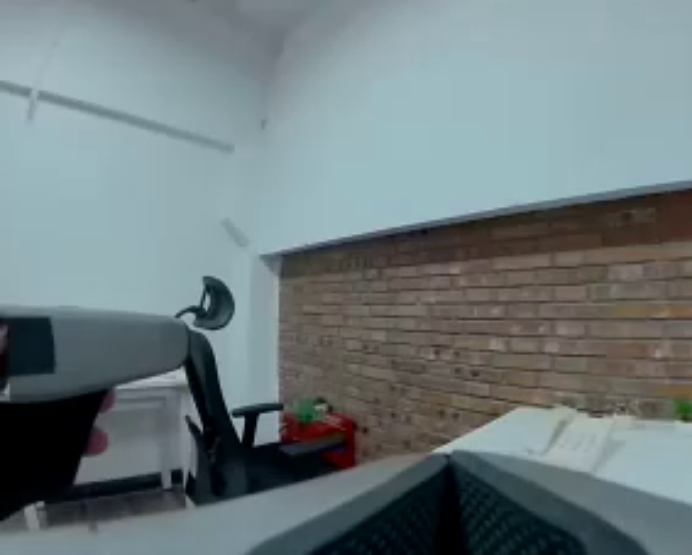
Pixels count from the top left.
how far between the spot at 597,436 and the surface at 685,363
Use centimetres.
39.9 centimeters
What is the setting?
It is an indoor room with white walls, a brick section and white tables.
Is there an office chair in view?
Yes, there is.
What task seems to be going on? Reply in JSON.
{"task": "unclear; a hand is holding a grey and black device"}
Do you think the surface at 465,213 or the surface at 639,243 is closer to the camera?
The surface at 639,243
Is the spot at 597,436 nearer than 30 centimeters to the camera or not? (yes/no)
No
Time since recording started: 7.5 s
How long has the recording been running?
7.5 seconds
